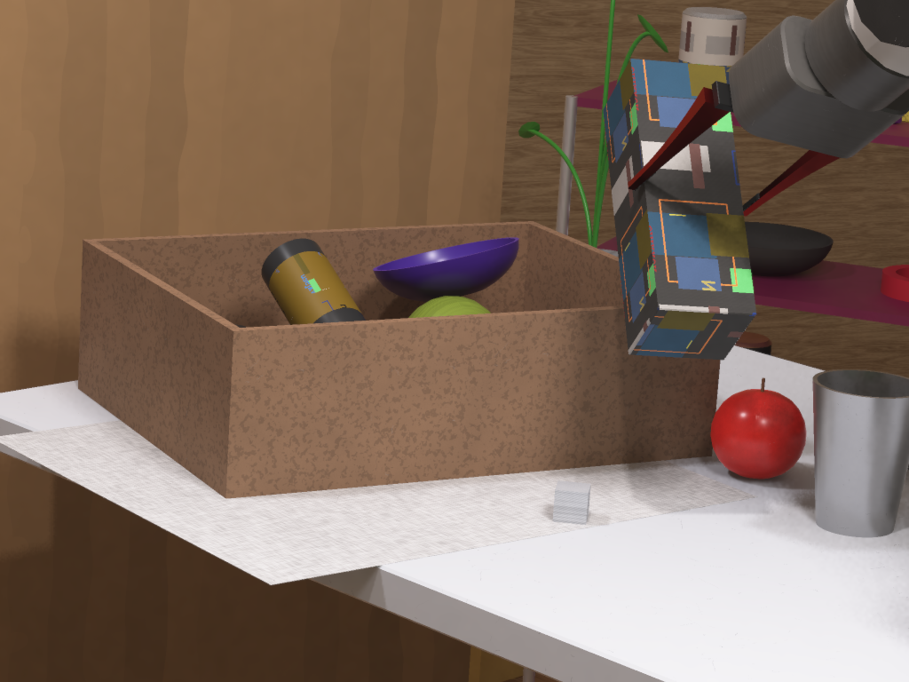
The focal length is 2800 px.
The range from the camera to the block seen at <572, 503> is 1.94 metres.
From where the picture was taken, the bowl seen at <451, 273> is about 2.17 metres away.
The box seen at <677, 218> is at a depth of 1.90 metres.
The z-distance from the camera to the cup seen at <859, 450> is 1.93 metres.
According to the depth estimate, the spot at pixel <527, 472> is 2.05 metres from the camera.
